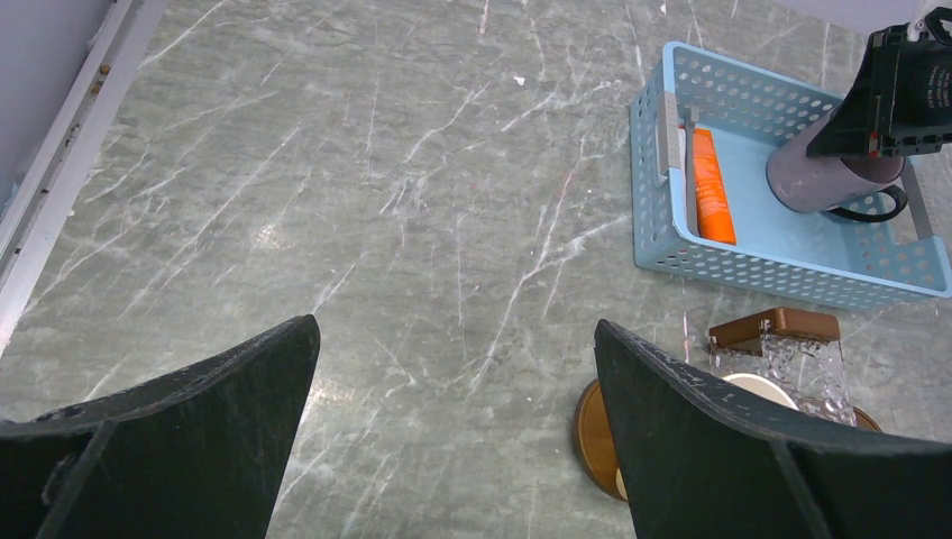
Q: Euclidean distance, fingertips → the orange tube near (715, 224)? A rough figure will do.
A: That's about 40 cm.
